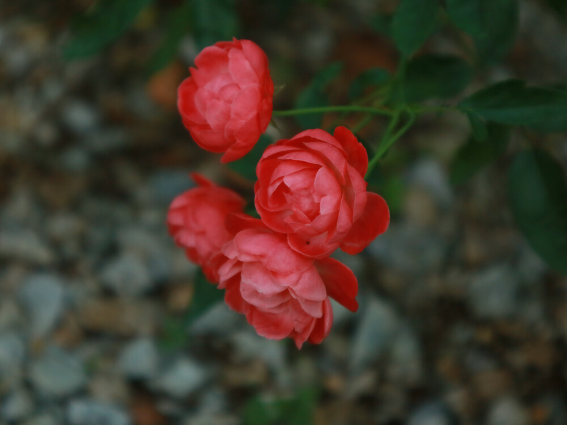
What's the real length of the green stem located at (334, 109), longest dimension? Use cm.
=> around 4.2 cm
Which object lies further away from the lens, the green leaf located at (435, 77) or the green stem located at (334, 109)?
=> the green leaf
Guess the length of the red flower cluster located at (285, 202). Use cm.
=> around 10.0 cm
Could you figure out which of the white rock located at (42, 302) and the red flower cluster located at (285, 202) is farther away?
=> the white rock
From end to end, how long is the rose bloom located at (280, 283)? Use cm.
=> around 4.1 cm
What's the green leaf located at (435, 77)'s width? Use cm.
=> around 1.8 cm
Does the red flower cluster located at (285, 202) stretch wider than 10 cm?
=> no
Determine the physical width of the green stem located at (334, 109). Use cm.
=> around 0.2 cm
